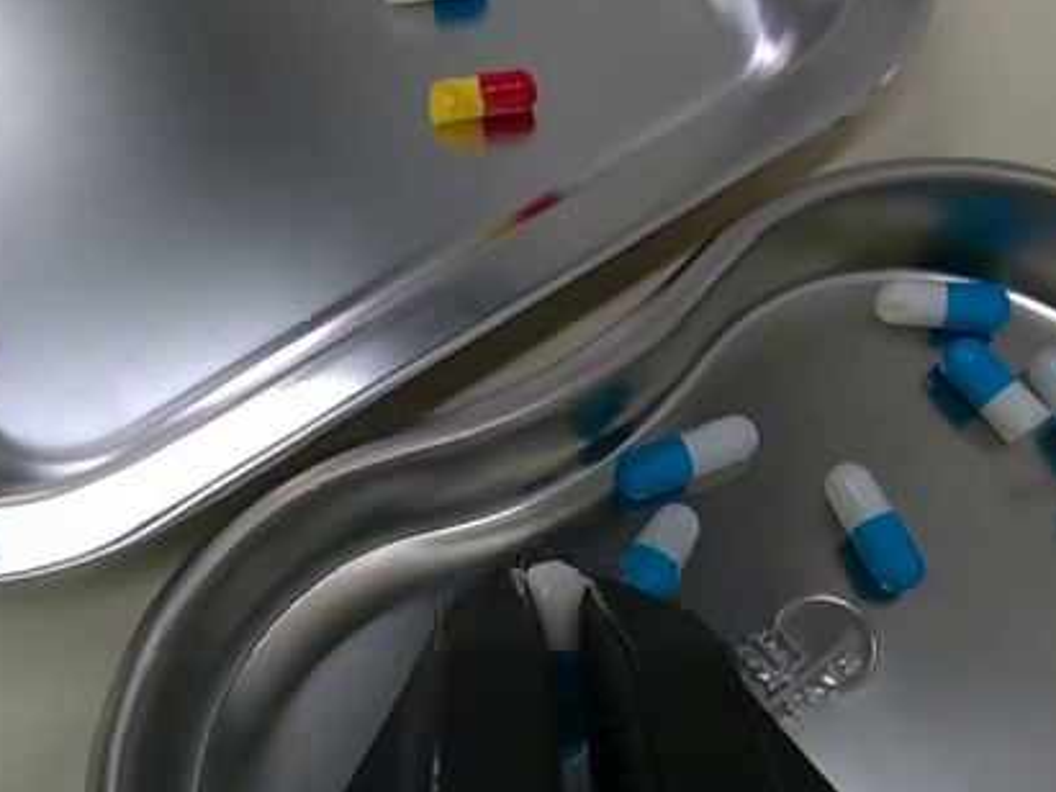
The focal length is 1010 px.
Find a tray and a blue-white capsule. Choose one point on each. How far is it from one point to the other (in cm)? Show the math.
Tray: pixel (1003, 718), depth ≈ 14.5 cm
Blue-white capsule: pixel (666, 464), depth ≈ 15.2 cm
Difference across the image ≈ 6.1 cm
Depth difference = 15.2 − 14.5 = 0.7 cm
Distance = √(difference across the image² + depth difference²) = √(6.1² + 0.7²) = 6.1 cm
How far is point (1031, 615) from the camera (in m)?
0.150
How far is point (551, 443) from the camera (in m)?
0.150
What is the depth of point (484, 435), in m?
0.141
